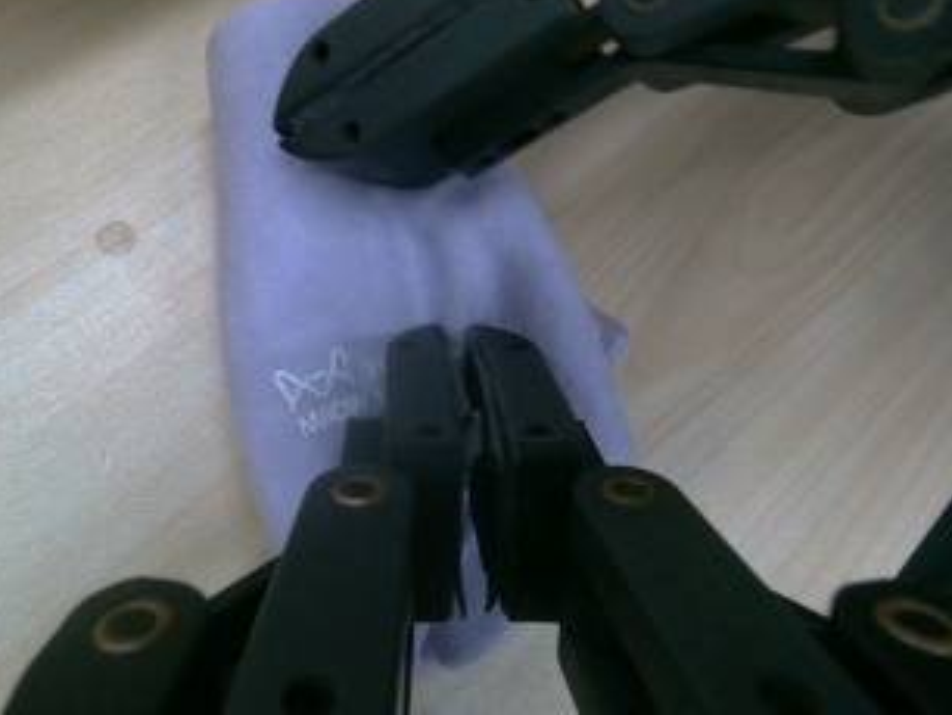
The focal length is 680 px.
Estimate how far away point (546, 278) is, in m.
0.095
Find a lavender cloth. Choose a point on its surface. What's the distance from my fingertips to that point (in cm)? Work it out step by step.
Where the fingertips would meet: pixel (449, 386), depth: about 11.4 cm
Lavender cloth: pixel (356, 259), depth: about 9.1 cm
Ahead = object depth - fingertip depth = 9.1 - 11.4 = -2.3 cm
Right of the fingertips: about -1.4 cm
Down from the fingertips: about -1.9 cm
Straight-line distance = sqrt(ahead^2 + right^2 + down^2) = sqrt((-2.3)^2 + (-1.4)^2 + (-1.9)^2) = 3.3 cm
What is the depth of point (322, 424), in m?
0.088
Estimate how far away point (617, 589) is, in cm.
5.7
